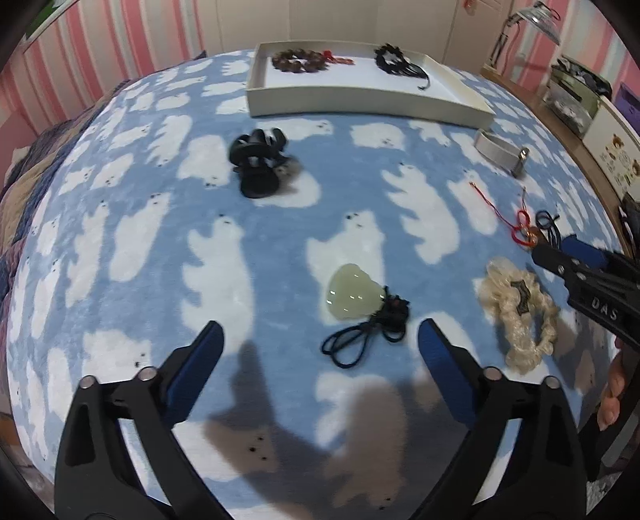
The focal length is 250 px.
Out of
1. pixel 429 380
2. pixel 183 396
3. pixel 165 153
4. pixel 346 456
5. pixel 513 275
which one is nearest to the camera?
pixel 183 396

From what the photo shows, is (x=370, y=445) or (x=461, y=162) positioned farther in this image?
(x=461, y=162)

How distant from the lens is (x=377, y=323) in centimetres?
13.5

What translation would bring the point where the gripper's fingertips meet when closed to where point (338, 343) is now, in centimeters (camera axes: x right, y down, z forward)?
(1.1, 1.5, 0.6)

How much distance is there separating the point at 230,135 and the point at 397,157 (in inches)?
6.69

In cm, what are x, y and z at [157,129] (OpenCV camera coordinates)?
(-20.4, -16.0, 23.2)

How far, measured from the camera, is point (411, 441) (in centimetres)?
10.8

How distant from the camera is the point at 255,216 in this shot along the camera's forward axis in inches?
6.95

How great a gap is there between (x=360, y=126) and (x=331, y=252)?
0.527ft

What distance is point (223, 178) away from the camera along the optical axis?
0.19 m

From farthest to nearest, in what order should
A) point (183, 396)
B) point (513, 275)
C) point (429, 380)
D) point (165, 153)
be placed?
point (165, 153) → point (513, 275) → point (429, 380) → point (183, 396)

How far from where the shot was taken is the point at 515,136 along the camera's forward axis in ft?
0.95

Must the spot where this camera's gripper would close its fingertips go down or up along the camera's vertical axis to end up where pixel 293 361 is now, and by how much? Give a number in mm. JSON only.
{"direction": "down", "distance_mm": 25}

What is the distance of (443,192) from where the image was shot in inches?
7.92

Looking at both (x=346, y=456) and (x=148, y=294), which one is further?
(x=148, y=294)

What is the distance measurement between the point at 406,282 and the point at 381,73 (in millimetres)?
371

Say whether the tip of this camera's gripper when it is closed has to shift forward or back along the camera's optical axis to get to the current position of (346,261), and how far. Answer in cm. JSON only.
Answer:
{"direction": "forward", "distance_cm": 3.3}

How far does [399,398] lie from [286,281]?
100mm

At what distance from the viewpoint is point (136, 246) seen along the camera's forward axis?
0.518 ft

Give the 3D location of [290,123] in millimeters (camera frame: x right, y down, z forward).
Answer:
(-31, -140, 234)

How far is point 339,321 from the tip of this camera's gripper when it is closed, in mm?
19

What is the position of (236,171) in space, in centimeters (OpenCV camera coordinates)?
(-6.7, -6.9, 18.4)

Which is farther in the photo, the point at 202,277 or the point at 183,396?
the point at 202,277

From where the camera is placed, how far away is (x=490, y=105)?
13.14 inches

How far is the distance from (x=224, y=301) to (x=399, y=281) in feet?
0.38

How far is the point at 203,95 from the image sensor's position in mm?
272

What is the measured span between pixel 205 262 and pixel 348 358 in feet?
0.37
